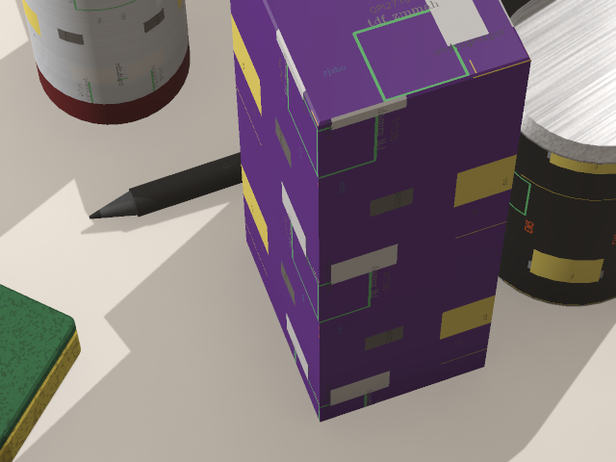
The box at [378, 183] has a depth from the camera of 61.1 cm.
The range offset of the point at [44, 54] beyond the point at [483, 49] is 20.1 cm.
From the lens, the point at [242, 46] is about 65.4 cm away.
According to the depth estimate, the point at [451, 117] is 59.4 cm from the camera.
